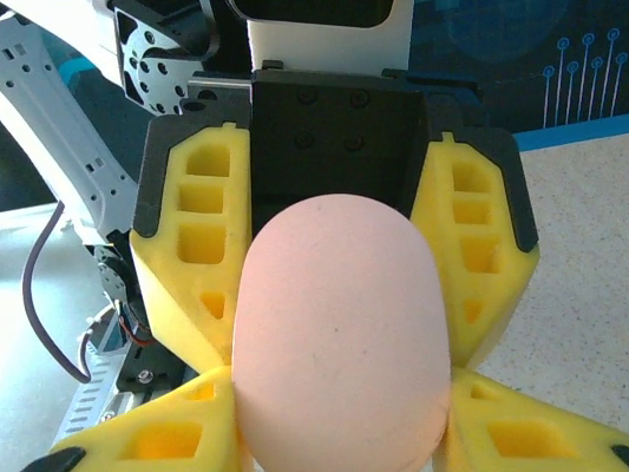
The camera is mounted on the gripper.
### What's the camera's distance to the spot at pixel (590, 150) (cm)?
66.2

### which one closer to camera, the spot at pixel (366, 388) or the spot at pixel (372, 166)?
spot at pixel (366, 388)

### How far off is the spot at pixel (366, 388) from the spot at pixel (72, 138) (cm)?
40.6

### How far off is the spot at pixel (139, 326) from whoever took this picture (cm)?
51.9

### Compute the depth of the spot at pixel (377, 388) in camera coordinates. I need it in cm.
8.0

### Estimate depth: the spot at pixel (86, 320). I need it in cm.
59.8

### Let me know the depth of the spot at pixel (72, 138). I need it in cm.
40.5

